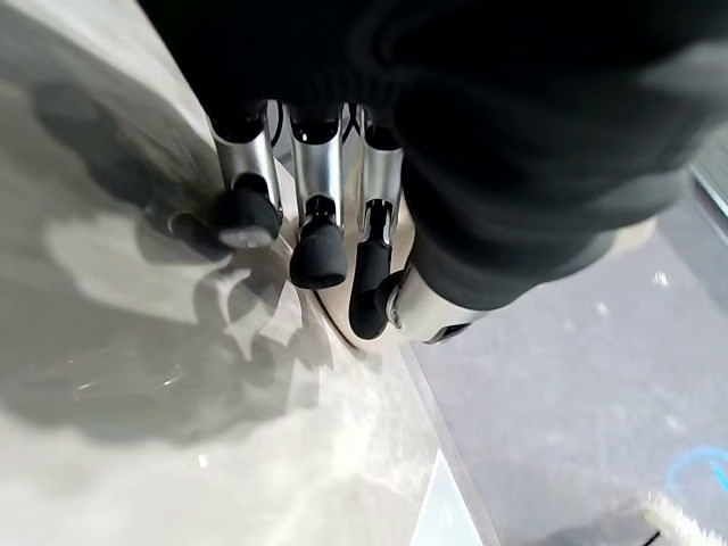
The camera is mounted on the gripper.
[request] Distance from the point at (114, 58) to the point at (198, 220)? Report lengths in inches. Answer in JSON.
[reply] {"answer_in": 2.0}
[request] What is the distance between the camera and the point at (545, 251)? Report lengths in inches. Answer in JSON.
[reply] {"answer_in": 2.5}
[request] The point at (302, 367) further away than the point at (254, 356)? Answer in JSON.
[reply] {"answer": true}
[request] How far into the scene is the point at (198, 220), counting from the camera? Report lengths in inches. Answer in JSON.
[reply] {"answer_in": 3.7}
